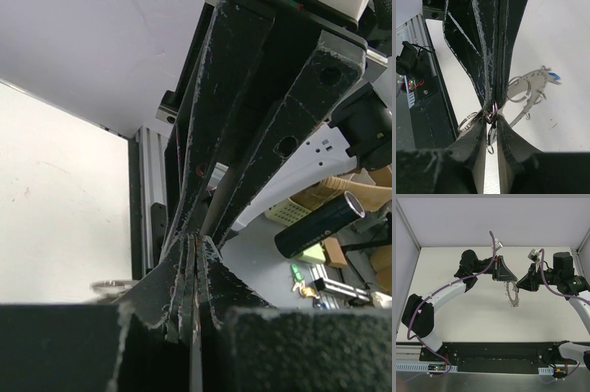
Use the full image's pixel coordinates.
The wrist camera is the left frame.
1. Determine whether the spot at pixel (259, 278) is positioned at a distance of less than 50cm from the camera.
no
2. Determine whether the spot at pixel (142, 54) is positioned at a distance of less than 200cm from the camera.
yes
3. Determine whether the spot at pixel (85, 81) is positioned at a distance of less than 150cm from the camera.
yes
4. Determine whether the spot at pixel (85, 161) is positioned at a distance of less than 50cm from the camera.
no
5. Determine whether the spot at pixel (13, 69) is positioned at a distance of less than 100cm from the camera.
yes
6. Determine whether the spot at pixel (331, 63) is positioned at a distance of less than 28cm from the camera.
yes
